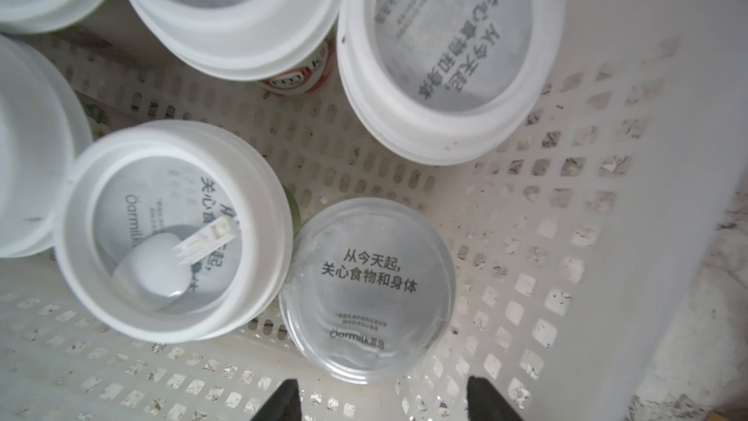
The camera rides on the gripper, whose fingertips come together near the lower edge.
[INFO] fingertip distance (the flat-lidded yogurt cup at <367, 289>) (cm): 3.5
